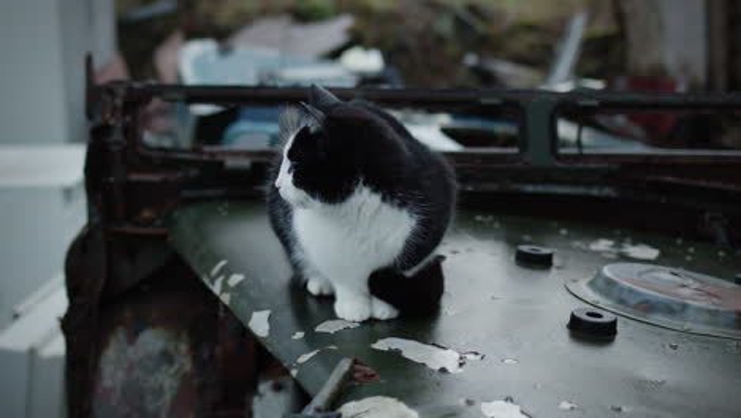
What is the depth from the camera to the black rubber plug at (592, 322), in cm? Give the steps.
Edges: (569, 317), (617, 326)
True size across the view ≈ 8.8 cm
Size in pixels = √((617 − 569)² + (326 − 317)²) = 49 px
Focal length ≈ 720 px
Depth = focal length × true size / size in pixels = 720 × 8.8 / 49 = 129.3 cm
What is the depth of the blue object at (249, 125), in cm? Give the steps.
Edges: (224, 131), (280, 131)
True size across the view ≈ 33.2 cm
Size in pixels = 280 − 224 = 56 px
Depth = focal length × true size / size in pixels = 720 × 33.2 / 56 = 426.9 cm
